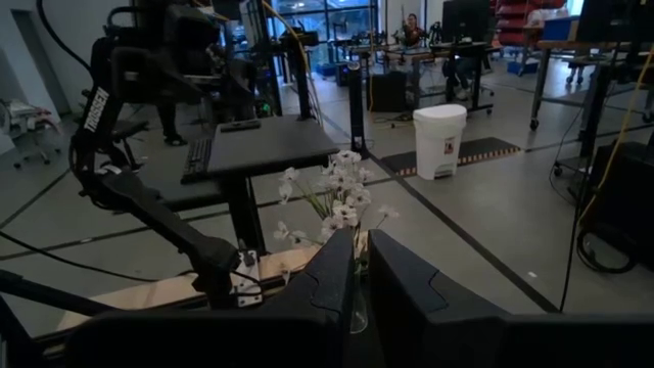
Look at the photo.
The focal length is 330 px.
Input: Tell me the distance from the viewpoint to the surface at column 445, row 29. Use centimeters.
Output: 431.7 centimeters.
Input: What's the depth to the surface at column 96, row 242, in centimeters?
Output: 251.5 centimeters.
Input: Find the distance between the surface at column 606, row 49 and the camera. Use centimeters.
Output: 245.6 centimeters.
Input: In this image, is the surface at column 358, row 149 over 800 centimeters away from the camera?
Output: No.
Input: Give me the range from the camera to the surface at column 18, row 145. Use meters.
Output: 4.339 meters.
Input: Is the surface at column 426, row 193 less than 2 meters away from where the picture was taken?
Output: No.
